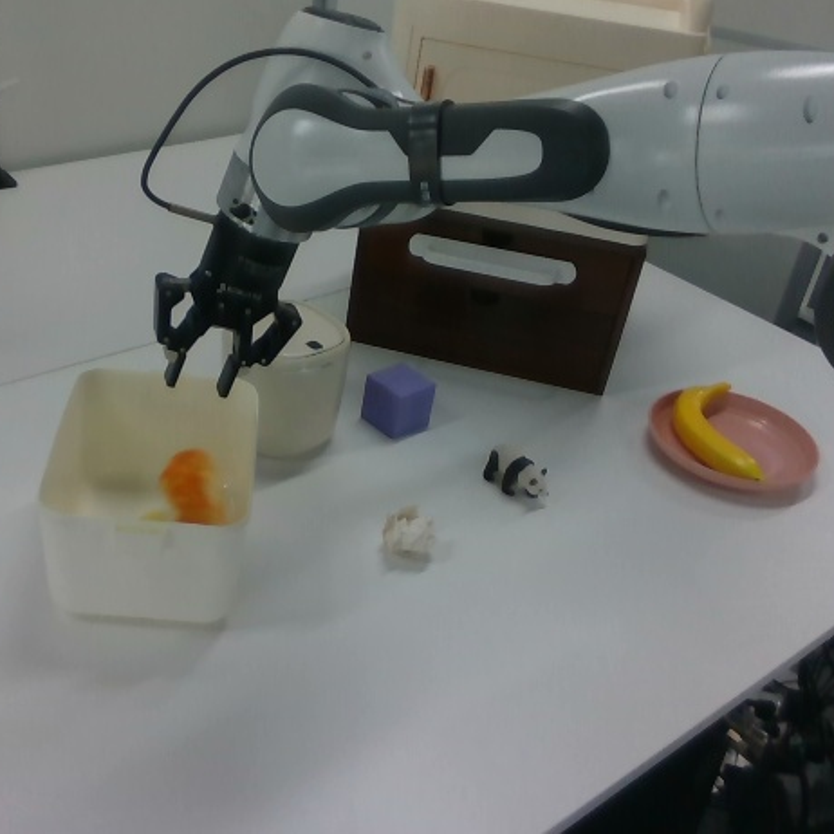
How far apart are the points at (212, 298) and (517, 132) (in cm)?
36.4
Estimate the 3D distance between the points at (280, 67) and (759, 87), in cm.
36.2
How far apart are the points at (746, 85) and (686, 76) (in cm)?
3.7
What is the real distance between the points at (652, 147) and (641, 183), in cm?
2.2
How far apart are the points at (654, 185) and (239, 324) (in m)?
0.42
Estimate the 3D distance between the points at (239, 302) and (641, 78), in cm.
41.2
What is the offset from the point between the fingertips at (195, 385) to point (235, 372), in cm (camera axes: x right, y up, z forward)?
3.8, 1.2, -1.2
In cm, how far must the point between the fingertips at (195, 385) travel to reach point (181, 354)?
4.6
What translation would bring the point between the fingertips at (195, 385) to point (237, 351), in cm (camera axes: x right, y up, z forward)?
4.0, 3.1, -2.5
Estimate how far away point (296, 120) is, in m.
0.75
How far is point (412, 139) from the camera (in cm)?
71.2
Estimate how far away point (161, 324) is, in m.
0.97
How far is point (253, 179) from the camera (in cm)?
78.0
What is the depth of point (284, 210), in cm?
77.3
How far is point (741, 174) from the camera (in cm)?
64.1
